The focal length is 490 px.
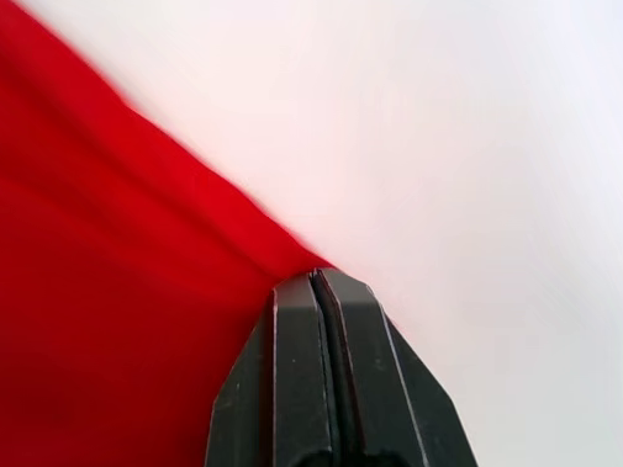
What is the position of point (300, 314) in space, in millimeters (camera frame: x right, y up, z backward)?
(-2, -12, -73)

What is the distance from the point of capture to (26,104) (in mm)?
89

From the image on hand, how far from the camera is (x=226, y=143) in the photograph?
9.8 cm

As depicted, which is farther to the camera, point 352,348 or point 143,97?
point 143,97

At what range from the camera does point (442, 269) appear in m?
0.110

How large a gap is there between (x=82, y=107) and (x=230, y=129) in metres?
0.029

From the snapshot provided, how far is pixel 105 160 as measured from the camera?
91 millimetres

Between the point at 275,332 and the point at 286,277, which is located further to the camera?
the point at 286,277

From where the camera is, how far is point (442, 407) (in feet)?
0.201

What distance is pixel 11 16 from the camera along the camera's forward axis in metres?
0.090

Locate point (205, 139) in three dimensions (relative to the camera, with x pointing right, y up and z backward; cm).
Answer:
(-2.1, 1.9, -9.6)

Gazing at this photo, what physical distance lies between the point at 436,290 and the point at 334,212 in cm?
2.8

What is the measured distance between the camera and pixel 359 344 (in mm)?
67

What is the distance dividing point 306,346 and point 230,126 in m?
0.052

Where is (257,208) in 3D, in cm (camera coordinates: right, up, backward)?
(-1.1, 0.5, -9.8)

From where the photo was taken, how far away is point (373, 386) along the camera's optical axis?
2.43 inches

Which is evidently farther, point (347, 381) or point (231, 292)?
point (231, 292)

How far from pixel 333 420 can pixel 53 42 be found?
8.6 cm

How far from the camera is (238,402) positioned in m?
0.061

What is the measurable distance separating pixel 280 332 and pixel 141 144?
0.049 meters
